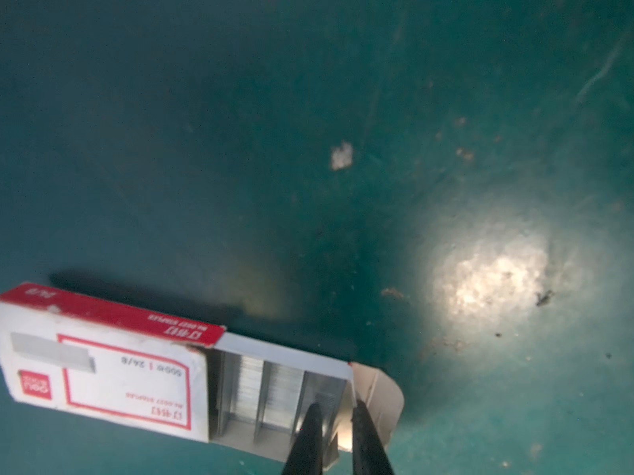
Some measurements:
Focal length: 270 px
**Question:** distance from camera to the counter at (495, 122)?
**Answer:** 62mm

**Question:** Give me the depth of the point at (313, 322).
**Answer:** 86mm

**Question:** Judging from the image, how far is the counter at (495, 122) from the point at (32, 130)?
**Answer:** 128mm

